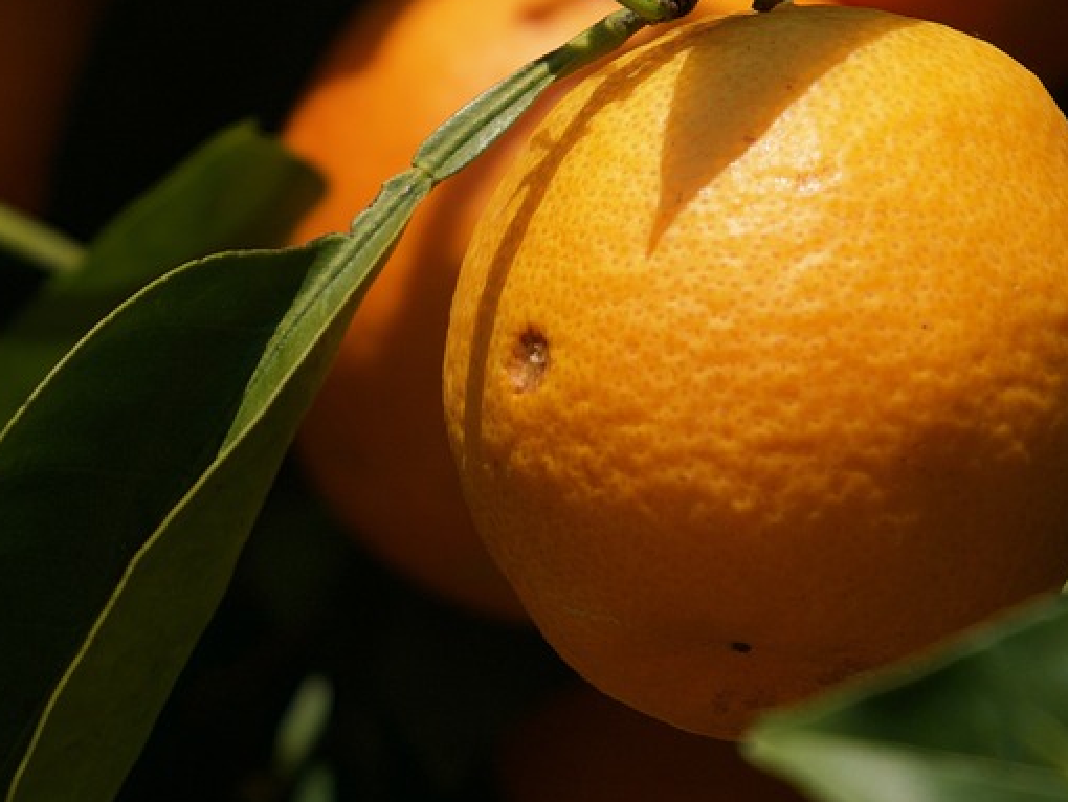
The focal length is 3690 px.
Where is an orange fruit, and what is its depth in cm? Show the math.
Location: (786, 357)
Edge pixels: (570, 662), (999, 51)
Span in pixels = √((999 - 570)² + (662 - 51)²) = 747 px
Actual span ≈ 7.1 cm
Distance from the camera = focal length · actual span / span in pixels = 3690 · 7.1 / 747 = 35.1 cm
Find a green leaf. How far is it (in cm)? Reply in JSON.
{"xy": [24, 660], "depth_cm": 36.7}
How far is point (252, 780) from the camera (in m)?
0.490
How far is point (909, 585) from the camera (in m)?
0.350
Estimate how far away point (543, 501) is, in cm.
35.8
